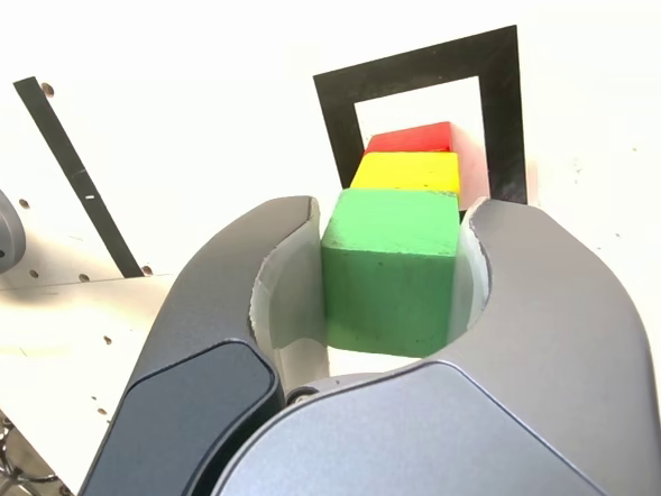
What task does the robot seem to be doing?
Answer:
Stacking or moving coloured blocks
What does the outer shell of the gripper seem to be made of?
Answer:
The gripper's outer shell seems to be made of grey plastic.
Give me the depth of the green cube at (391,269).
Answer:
11.1 centimetres.
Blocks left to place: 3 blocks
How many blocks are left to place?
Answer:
There are 3 blocks left to place.
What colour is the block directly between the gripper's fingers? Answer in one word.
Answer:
Green
